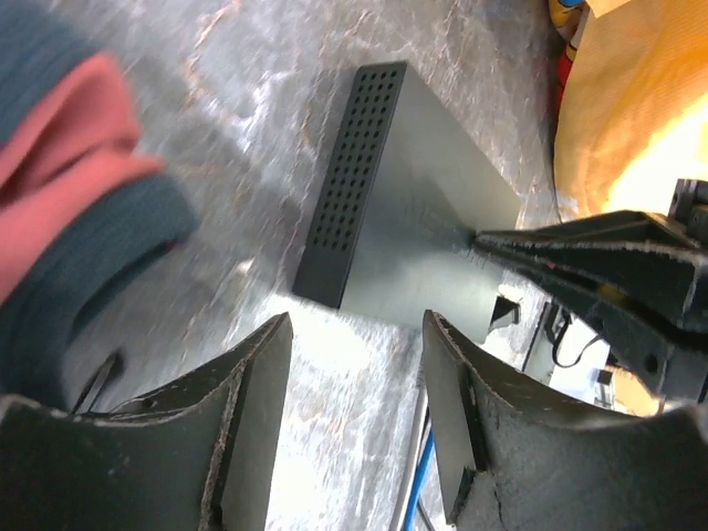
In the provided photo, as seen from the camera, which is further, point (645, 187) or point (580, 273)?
point (645, 187)

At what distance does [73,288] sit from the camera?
0.092 meters

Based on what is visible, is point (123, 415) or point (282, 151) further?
point (282, 151)

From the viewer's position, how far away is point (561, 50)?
372 mm

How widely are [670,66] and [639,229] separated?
0.477 ft

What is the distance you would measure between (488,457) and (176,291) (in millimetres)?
103

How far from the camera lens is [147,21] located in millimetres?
114

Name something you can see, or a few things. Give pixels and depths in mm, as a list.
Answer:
- switch (415,221): 188 mm

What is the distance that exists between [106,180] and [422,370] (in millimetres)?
221

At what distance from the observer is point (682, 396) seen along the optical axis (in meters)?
0.140

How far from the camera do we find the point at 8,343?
84 mm

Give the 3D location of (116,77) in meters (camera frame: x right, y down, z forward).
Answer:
(-0.049, -0.038, 0.087)

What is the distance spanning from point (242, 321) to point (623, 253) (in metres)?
0.144

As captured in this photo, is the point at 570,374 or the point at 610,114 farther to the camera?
the point at 570,374

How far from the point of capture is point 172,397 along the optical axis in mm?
77

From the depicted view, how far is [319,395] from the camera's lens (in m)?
0.200

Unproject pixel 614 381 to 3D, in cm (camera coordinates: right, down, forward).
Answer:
(54.5, 24.4, 92.0)

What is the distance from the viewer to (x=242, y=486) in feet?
0.291
